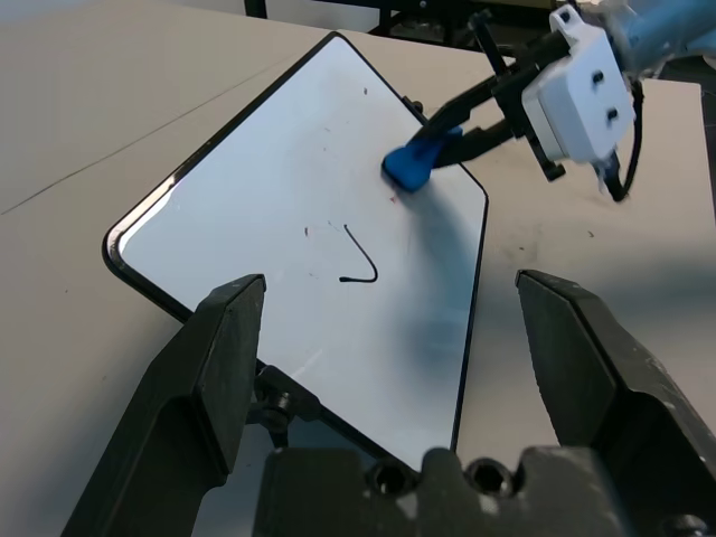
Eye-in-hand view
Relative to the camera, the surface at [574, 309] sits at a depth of 91 mm.
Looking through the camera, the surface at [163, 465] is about 67 mm away.
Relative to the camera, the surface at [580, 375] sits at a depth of 85 mm.
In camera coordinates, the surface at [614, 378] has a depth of 74 mm.
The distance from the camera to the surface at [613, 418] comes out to 75 mm.
